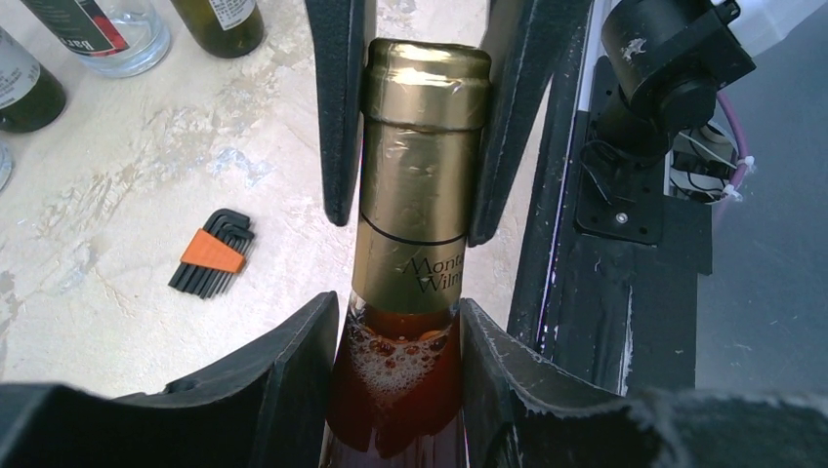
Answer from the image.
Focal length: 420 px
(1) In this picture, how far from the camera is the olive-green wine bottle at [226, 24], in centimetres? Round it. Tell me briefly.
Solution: The range from the camera to the olive-green wine bottle at [226, 24] is 41 centimetres.
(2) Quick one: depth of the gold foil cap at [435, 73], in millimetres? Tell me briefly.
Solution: The range from the camera to the gold foil cap at [435, 73] is 84 millimetres.
